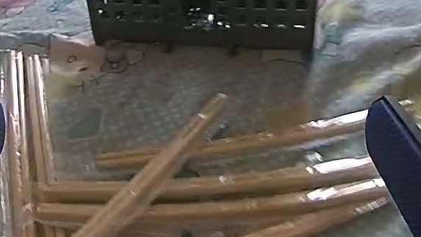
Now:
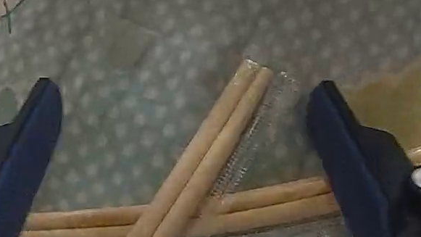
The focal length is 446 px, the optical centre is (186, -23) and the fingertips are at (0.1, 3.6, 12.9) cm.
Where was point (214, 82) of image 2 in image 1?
[202, 105]
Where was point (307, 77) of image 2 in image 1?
[248, 104]
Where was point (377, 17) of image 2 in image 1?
[281, 85]
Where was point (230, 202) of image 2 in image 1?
[206, 144]
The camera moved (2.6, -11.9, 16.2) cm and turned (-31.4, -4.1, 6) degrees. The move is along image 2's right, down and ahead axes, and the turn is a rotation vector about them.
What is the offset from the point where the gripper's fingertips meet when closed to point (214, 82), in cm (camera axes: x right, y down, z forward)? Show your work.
Same point in image 1: (202, 105)
Lens distortion: small
Without the rotation = (202, 105) rotated by (31.4, 4.1, -6) degrees = (235, -150)
Shift in y = -150 − 82 = -232 px
Pixels from centre = -150 − (-23) = -127 px
Depth = (focal length × move down − pixels from centre × move ahead) / shift = (446 × (-11.9) − (-127) × 16.2) / (-232) = (-5307.4 − (-2057.4)) / (-232) = -3250 / (-232) = 14.0 cm
Right of the camera = (x − centre x) × depth / focal length = (214 − 186) × 14.0 / 446 = 0.9 cm
Down from the camera = (y − centre y) × depth / focal length = (82 − (-23)) × 14.0 / 446 = 3.3 cm
Offset = (right, down, depth) − fingertips = (0.9, 3.3, 14.0) − (0.1, 3.6, 12.9) = (0.8, -0.3, 1.1) cm
If I closed now, would that point be between the fingertips? maybe
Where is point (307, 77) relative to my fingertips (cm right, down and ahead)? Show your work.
Same point in image 1: (248, 104)
Lens distortion: small
Without the rotation = (248, 104) rotated by (31.4, 4.1, -6) degrees = (282, -156)
Shift in y = -156 − 77 = -233 px
Pixels from centre = -156 − (-23) = -133 px
Depth = (focal length × move down − pixels from centre × move ahead) / shift = (446 × (-11.9) − (-133) × 16.2) / (-233) = (-5307.4 − (-2154.6)) / (-233) = -3152.8 / (-233) = 13.5 cm
Right of the camera ≈ 3.9 cm
Down from the camera ≈ 3.2 cm
Offset = (right, down, depth) − fingertips = (3.9, 3.2, 13.5) − (0.1, 3.6, 12.9) = (3.8, -0.4, 0.6) cm
If I closed now, would that point be between the fingertips? maybe
